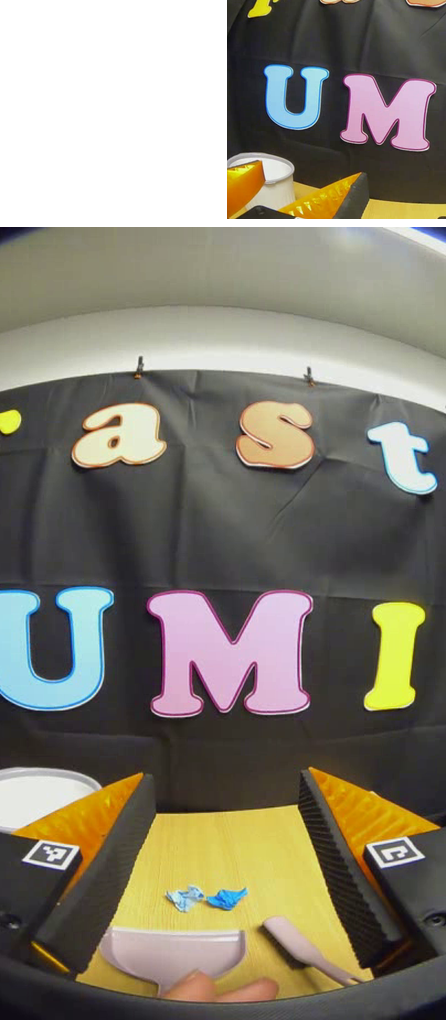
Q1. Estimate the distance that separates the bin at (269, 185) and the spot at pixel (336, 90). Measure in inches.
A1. approx. 22.7 inches

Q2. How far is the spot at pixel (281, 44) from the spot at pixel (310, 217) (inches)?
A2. approx. 44.4 inches

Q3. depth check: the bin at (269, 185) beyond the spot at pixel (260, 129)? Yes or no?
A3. no

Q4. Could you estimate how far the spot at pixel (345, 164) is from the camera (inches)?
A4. approx. 37.2 inches

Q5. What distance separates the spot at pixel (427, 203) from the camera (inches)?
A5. approx. 31.3 inches

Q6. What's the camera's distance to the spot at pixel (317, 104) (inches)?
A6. approx. 38.6 inches

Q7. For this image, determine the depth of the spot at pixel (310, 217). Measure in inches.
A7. approx. 3.4 inches

